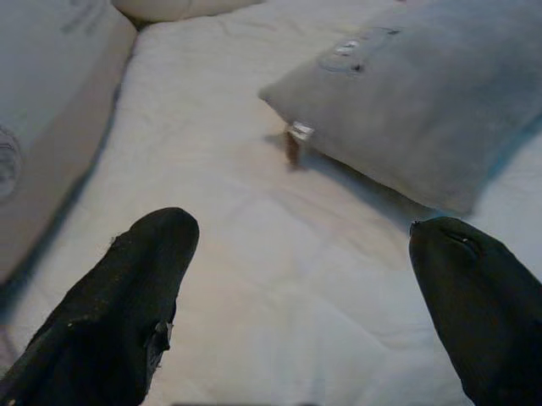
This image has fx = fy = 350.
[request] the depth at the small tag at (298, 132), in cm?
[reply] The camera is 38.0 cm from the small tag at (298, 132).
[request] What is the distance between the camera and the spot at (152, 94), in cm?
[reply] Estimated at 64.1 cm.
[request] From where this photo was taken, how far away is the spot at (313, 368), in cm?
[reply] It's about 26.6 cm away.
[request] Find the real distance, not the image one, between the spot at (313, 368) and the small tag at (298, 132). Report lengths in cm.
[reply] Roughly 23.6 cm in a straight line.
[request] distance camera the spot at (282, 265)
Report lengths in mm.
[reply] Somewhere near 315 mm.
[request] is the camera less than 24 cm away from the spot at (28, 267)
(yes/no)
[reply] No
